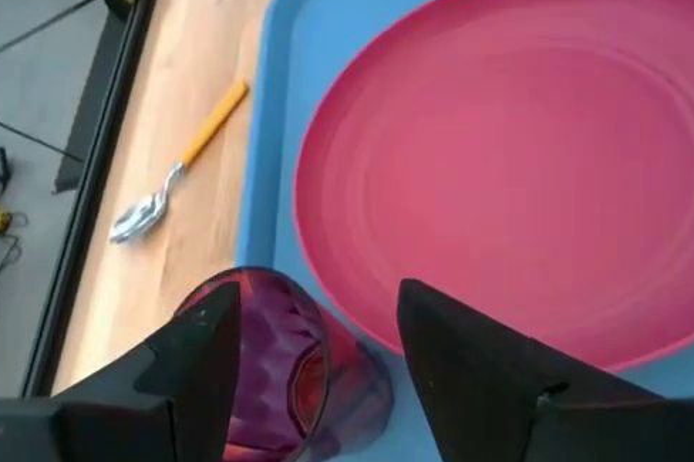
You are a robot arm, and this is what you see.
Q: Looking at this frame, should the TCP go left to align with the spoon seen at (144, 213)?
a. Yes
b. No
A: a
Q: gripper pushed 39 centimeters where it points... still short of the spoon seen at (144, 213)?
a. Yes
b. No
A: b
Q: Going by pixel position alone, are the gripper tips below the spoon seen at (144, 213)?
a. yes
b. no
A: a
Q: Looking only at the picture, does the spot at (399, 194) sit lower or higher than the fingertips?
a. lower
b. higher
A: b
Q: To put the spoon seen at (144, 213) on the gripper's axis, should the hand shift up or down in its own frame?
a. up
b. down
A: b
